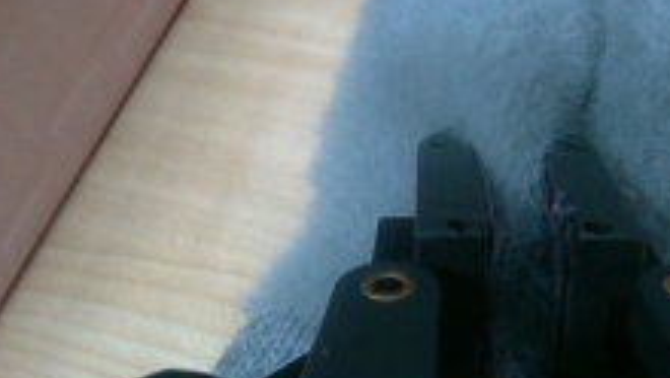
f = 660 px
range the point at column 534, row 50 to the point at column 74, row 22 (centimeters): 17.0
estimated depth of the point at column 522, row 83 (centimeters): 10.6
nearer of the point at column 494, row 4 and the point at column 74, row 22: point at column 494, row 4
